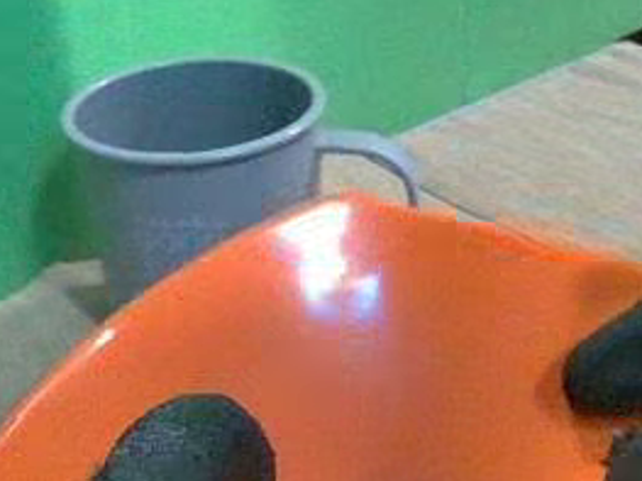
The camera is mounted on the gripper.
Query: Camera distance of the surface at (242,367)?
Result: 25.8 cm
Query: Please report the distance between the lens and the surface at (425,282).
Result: 26.8 cm
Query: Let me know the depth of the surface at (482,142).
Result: 51.1 cm
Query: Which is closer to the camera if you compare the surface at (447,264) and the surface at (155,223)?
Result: the surface at (447,264)
